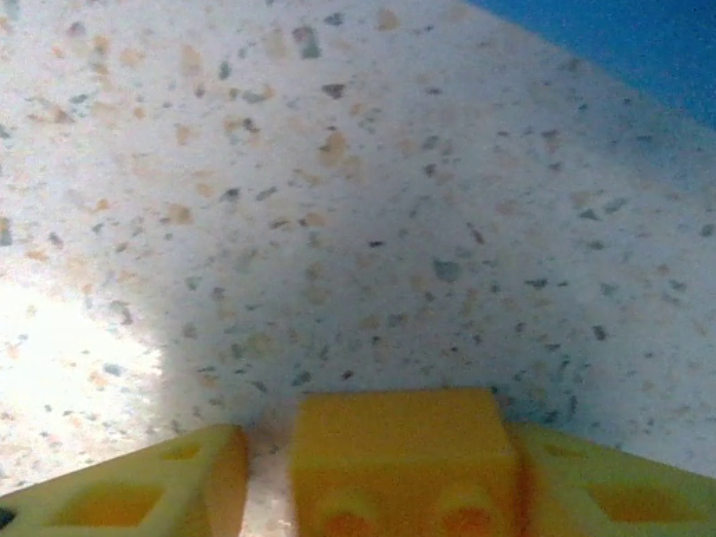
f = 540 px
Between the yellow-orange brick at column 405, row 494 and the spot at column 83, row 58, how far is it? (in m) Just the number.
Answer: 0.077
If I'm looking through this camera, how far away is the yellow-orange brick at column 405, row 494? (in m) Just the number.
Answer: 0.075
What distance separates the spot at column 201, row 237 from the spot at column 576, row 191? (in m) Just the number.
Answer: 0.058
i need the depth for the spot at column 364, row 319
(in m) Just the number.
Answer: 0.088
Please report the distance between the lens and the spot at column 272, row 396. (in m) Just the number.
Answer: 0.092
